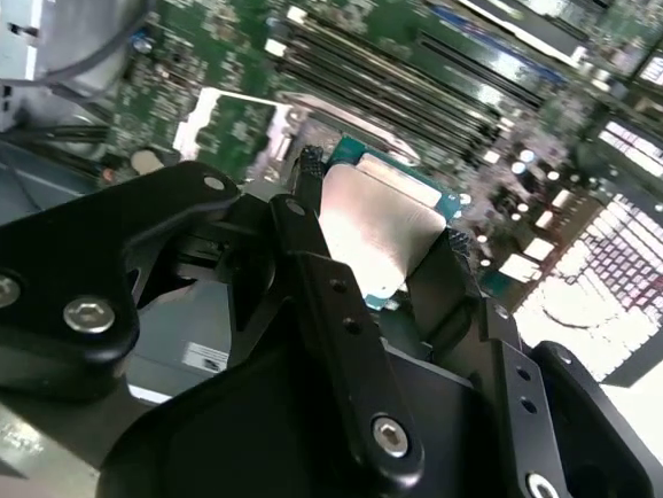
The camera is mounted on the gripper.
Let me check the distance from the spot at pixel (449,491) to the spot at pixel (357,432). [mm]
About 19 millimeters

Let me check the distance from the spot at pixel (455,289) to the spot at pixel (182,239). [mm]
About 76 millimeters

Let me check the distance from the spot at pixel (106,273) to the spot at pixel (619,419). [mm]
About 104 millimeters

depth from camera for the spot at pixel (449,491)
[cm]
About 6.6 centimeters

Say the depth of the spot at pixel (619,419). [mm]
About 94 millimeters

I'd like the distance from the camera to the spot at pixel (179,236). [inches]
About 3.9 inches

